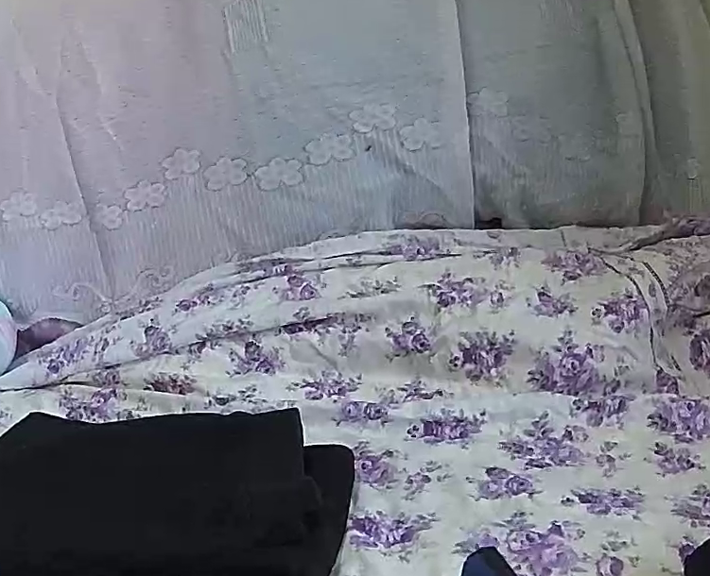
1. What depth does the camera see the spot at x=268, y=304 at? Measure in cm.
Looking through the camera, the spot at x=268, y=304 is about 60.2 centimeters away.
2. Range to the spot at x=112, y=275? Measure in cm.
The spot at x=112, y=275 appears at a camera distance of 68.2 centimeters.
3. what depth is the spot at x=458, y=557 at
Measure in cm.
The spot at x=458, y=557 lies at roughly 29.8 centimeters from the camera.
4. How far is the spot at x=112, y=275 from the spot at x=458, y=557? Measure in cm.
The distance separating the spot at x=112, y=275 and the spot at x=458, y=557 is roughly 55.4 centimeters.
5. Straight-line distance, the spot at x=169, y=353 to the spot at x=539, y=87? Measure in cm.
As the crow flies, the spot at x=169, y=353 to the spot at x=539, y=87 is 53.6 centimeters.
